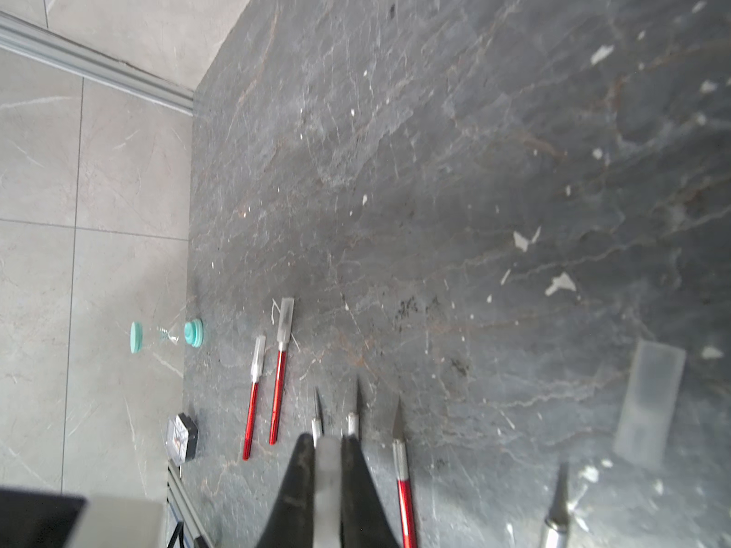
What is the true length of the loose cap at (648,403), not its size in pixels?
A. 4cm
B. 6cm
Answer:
A. 4cm
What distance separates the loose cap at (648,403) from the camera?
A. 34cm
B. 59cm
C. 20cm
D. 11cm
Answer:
D. 11cm
